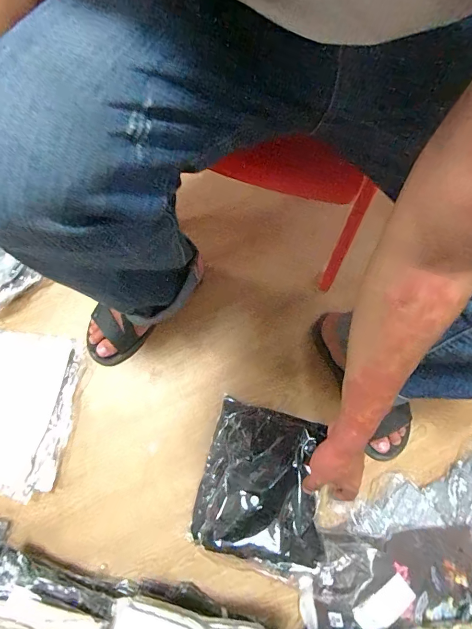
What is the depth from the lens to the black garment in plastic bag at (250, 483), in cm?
60.3
